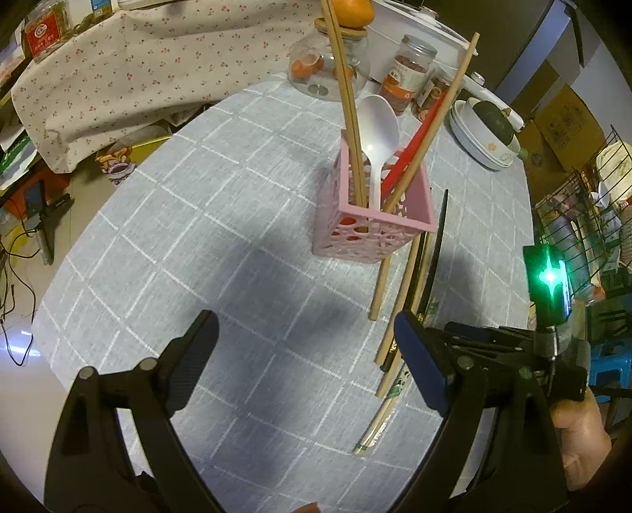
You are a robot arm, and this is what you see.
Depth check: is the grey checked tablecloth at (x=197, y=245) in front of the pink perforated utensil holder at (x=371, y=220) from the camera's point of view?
No.
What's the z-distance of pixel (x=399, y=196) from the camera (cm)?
Around 18.6 cm.
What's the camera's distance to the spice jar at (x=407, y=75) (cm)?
Around 27.9 cm.
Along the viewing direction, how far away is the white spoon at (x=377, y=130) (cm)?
Around 15.9 cm.
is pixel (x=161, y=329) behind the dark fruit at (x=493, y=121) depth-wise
No.
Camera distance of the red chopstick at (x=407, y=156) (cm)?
Around 17.4 cm.
